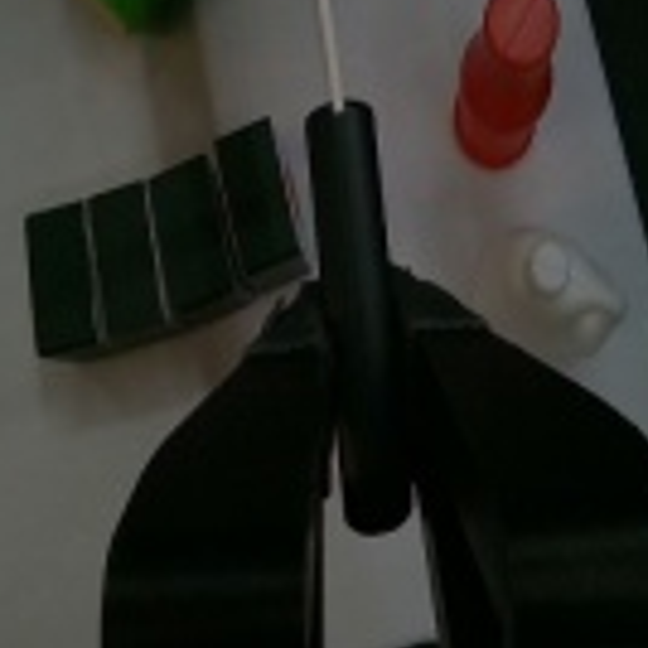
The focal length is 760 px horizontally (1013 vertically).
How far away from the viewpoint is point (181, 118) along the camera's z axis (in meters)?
0.292

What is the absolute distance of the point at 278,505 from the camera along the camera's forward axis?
81mm

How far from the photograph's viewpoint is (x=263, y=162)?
0.808ft

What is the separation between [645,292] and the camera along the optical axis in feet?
0.904

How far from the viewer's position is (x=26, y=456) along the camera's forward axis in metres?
0.283

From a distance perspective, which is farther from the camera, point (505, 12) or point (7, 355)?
point (7, 355)

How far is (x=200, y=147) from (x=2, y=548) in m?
0.131

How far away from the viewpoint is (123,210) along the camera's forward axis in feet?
0.821

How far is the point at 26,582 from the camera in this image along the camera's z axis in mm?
279

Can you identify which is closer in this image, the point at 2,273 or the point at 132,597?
the point at 132,597

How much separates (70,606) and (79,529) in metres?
0.020

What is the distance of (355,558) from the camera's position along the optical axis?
0.273 metres

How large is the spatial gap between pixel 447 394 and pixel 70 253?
182mm

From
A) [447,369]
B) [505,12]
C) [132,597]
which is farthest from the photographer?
[505,12]

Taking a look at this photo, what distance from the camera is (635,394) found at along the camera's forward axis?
27.3 cm

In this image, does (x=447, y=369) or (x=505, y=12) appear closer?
(x=447, y=369)

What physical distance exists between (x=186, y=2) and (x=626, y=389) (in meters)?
0.201

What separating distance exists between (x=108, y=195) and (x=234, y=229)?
44 mm

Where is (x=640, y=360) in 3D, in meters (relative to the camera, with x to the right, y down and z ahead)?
(0.114, 0.010, 0.274)

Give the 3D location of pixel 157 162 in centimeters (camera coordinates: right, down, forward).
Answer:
(-6.4, -4.7, 29.1)

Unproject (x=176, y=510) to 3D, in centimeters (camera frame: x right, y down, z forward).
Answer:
(-1.5, 1.4, 8.0)

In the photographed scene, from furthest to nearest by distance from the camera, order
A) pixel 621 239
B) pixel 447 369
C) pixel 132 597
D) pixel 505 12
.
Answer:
pixel 621 239
pixel 505 12
pixel 447 369
pixel 132 597

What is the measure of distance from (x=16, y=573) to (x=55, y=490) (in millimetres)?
25
